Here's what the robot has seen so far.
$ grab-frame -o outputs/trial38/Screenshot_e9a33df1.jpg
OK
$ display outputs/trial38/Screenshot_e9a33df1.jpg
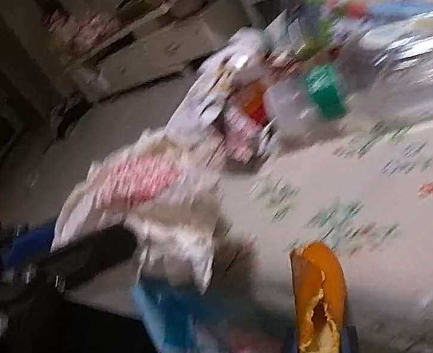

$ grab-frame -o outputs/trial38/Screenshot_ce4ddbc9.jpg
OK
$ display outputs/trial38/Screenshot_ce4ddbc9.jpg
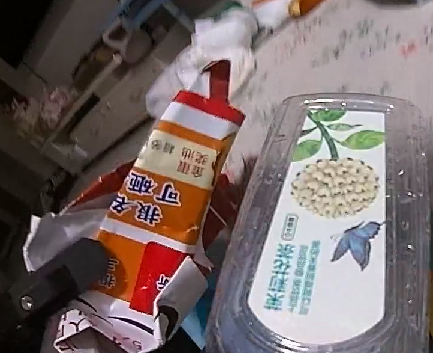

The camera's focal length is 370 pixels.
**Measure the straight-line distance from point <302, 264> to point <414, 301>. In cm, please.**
about 2.8 centimetres

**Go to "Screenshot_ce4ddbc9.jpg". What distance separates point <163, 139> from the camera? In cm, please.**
about 14.8 centimetres

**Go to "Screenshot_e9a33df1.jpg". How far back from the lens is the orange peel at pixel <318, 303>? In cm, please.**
about 11.9 centimetres

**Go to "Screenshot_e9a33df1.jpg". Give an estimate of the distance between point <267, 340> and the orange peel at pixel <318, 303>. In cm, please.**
about 23.1 centimetres

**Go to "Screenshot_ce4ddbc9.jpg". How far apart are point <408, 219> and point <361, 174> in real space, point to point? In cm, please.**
about 1.9 centimetres

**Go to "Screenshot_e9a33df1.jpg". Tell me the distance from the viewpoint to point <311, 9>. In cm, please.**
about 21.8 centimetres

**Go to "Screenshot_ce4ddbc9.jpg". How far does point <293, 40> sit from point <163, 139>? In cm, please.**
about 18.0 centimetres

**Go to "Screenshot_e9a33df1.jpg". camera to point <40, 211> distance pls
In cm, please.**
about 206.3 centimetres

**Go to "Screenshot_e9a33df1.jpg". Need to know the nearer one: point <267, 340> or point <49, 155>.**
point <267, 340>

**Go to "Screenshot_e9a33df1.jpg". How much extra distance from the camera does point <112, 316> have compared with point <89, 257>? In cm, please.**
about 23.5 centimetres

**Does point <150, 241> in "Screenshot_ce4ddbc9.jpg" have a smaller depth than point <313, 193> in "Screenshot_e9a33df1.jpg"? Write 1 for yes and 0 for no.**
1

